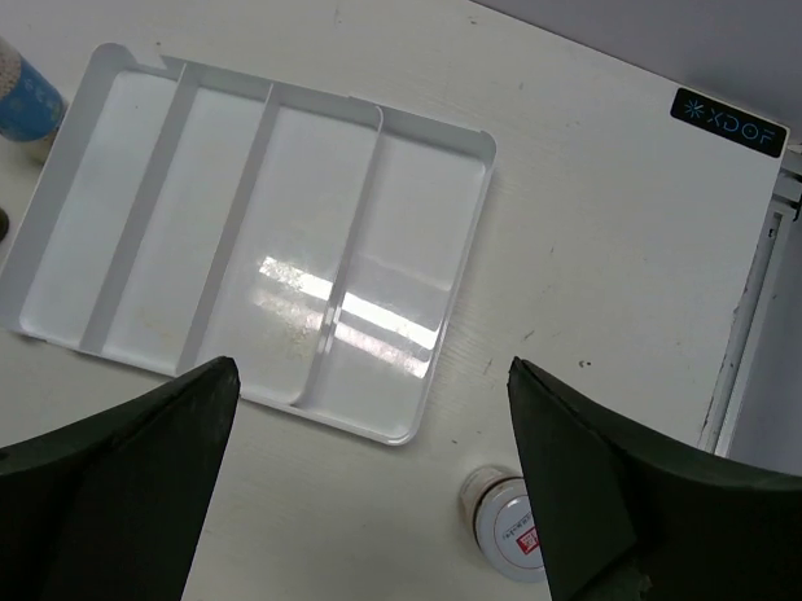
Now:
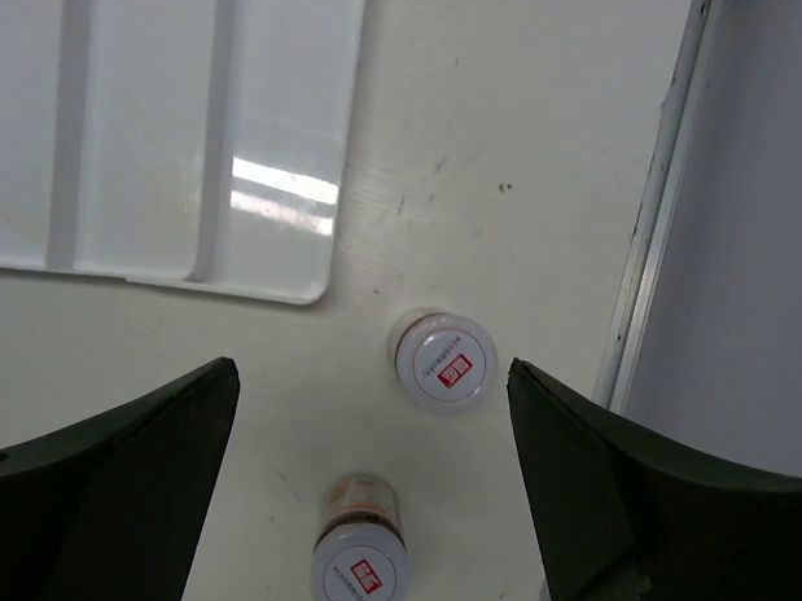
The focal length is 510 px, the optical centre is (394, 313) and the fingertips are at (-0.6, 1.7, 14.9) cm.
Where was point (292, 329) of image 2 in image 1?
[373, 465]
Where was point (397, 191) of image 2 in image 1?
[486, 352]
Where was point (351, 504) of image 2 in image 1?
out of view
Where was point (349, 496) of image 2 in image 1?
out of view
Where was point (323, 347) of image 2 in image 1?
[398, 488]
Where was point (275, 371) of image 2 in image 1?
[349, 503]
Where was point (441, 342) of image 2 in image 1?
[523, 507]
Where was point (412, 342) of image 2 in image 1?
[496, 502]
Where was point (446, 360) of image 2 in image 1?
[526, 525]
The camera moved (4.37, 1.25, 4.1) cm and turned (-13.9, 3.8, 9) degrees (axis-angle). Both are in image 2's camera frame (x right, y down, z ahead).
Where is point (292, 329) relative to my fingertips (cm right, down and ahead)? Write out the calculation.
Same point in image 1: (373, 465)
Lens distortion: small
Corrected for the turn = (373, 465) rotated by (13.9, -3.8, -9) degrees = (354, 342)
Parallax in x = 354 − 292 = 62 px
Pixels from centre = 354 − 394 = -40 px
Depth = (focal length × move right − pixels from centre × move ahead) / parallax = (510 × 4.37 − (-40) × 4.1) / 62 = (2228.7 − (-164)) / 62 = 2392.7 / 62 = 38.6 cm
Right of the camera = (x − centre x) × depth / focal length = (292 − 394) × 38.6 / 510 = -7.7 cm
Down from the camera = (y − centre y) × depth / focal length = (329 − 313) × 38.6 / 510 = 1.2 cm
From the fingertips = (right, down, depth) − fingertips = (-7.7, 1.2, 38.6) − (-0.6, 1.7, 14.9) = (-7.1, -0.5, 23.7) cm
Is that point where the fingertips would close? no
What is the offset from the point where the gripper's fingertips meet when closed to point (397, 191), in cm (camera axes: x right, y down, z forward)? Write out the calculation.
Same point in image 1: (486, 352)
Lens distortion: small
Corrected for the turn = (486, 352) rotated by (13.9, -3.8, -9) degrees = (448, 216)
Parallax in x = 448 − 397 = 51 px
Pixels from centre = 448 − 394 = 54 px
Depth = (focal length × move right − pixels from centre × move ahead) / parallax = (510 × 4.37 − 54 × 4.1) / 51 = (2228.7 − 221.4) / 51 = 2007.3 / 51 = 39.4 cm
Right of the camera = (x − centre x) × depth / focal length = (397 − 394) × 39.4 / 510 = 0.2 cm
Down from the camera = (y − centre y) × depth / focal length = (191 − 313) × 39.4 / 510 = -9.4 cm
From the fingertips = (right, down, depth) − fingertips = (0.2, -9.4, 39.4) − (-0.6, 1.7, 14.9) = (0.8, -11.1, 24.5) cm
Is that point where the fingertips would close? no
